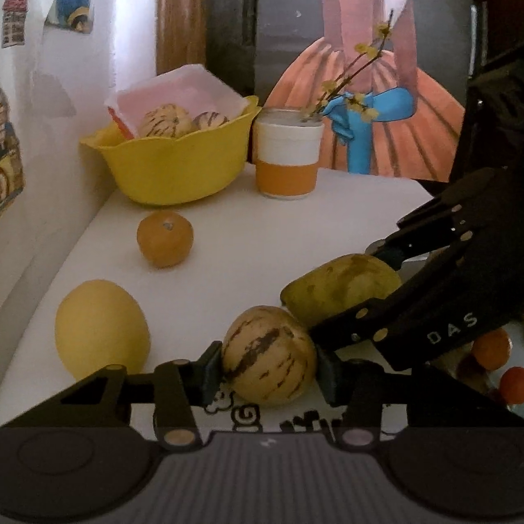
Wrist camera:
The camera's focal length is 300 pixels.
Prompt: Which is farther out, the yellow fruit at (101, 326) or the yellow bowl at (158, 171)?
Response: yellow bowl

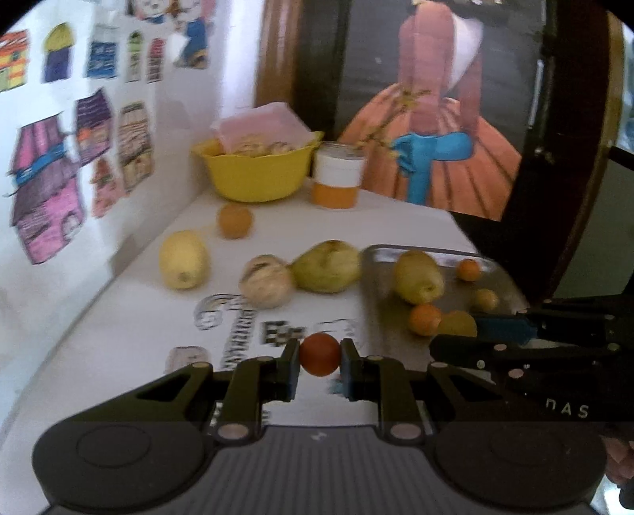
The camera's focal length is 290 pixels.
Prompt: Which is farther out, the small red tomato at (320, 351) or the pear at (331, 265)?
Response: pear

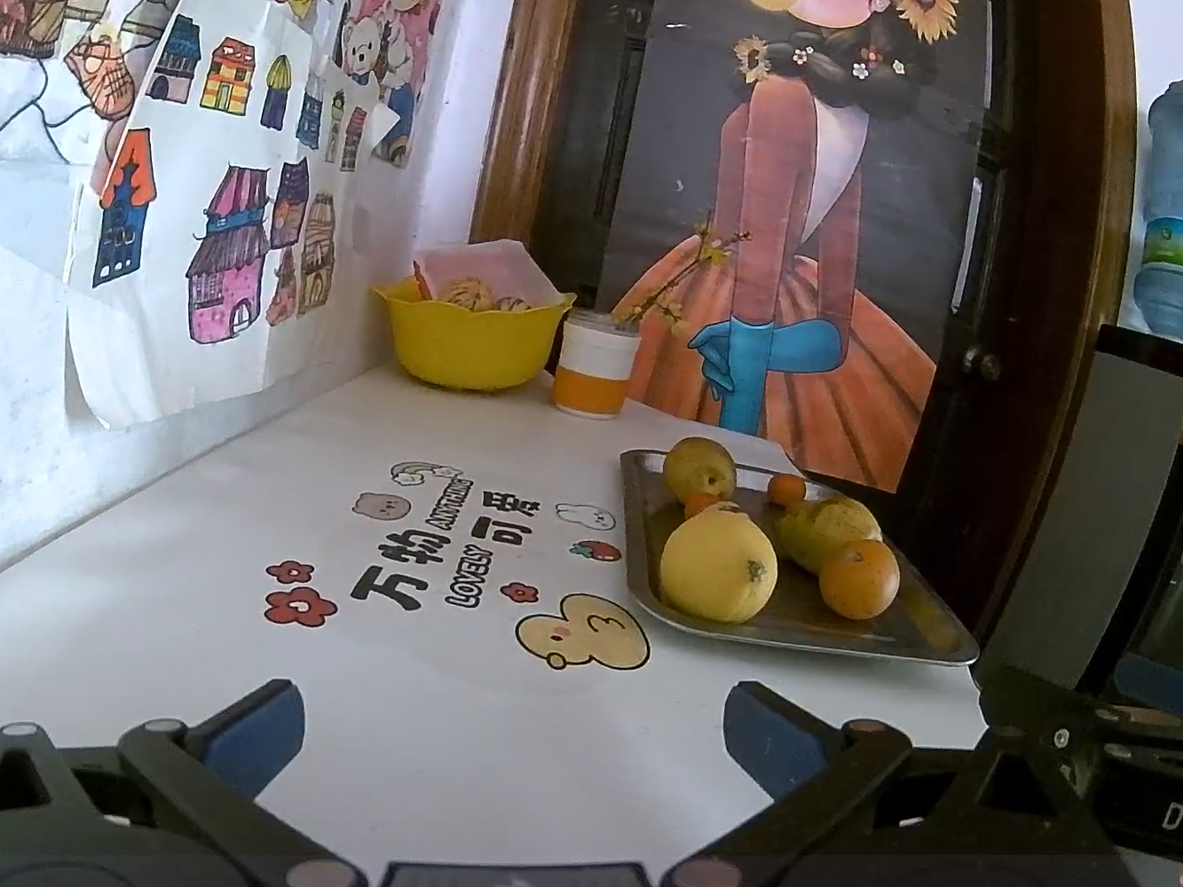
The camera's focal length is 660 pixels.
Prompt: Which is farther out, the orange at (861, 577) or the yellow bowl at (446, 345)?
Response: yellow bowl

